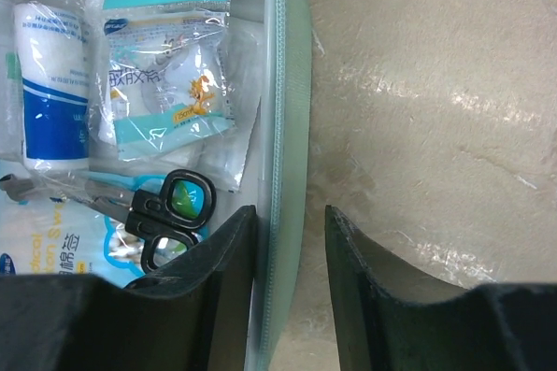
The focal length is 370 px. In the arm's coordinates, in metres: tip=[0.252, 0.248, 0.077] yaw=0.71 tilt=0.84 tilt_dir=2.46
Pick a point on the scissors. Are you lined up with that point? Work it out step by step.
Scissors: at (150, 217)
Going straight down, the gripper lands at: (290, 215)
Gap right in the image ≈ -0.086 m
Gap up in the image ≈ -0.010 m
Image right, in the arm's axes = (cos(yaw), sin(yaw)) = (cos(0.71), sin(0.71)) = (0.758, 0.652)
Image up, in the arm's axes = (-sin(yaw), cos(yaw)) = (-0.652, 0.758)
Move = gap right × image right + gap up × image up = -0.086 × (0.758, 0.652) + (-0.010) × (-0.652, 0.758) = (-0.059, -0.064) m
Target = tip + move = (0.252, 0.248) + (-0.059, -0.064) = (0.193, 0.184) m
Distance to move = √((-0.059)² + (-0.064)²) = 0.087 m
Lined up (within 0.02 m)? 0.087 ≥ 0.02, so no
